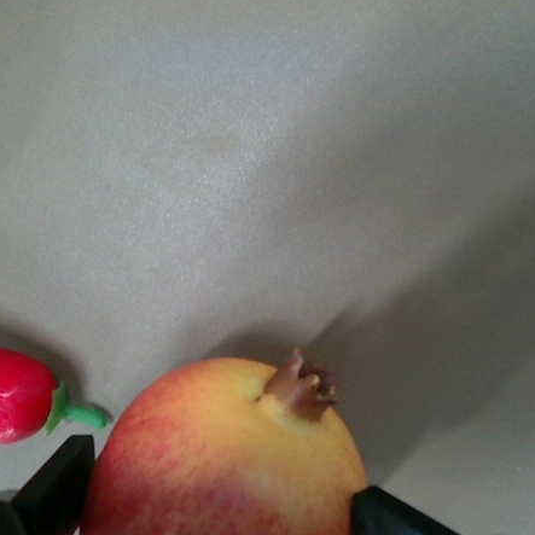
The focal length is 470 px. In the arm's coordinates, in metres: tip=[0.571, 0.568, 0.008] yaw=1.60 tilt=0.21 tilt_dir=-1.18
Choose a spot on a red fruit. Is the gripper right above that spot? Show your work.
Red fruit: pixel (225, 467)
Going straight down, the gripper lands at: (248, 428)
Gap right in the picture ≈ 0.009 m, ignoring height (the point only appears left of the landing spot because of the viewpoint)
Gap up in the picture ≈ 0.022 m, ignoring height (the point only appears below the landing spot because of the viewpoint)
Picture right, in the arm's axes = (cos(yaw), sin(yaw)) = (cos(1.60), sin(1.60)) = (-0.029, 1.000)
Picture up, in the arm's axes = (-sin(yaw), cos(yaw)) = (-1.000, -0.029)
Move = gap right × picture right + gap up × picture up = 0.009 × (-0.029, 1.000) + 0.022 × (-1.000, -0.029) = (-0.022, 0.008) m
New position = tip + move = (0.571, 0.568) + (-0.022, 0.008) = (0.549, 0.576) m
Distance to move = √((-0.022)² + 0.008²) = 0.023 m
Lined up (within 0.02 m)? 0.023 ≥ 0.02, so no
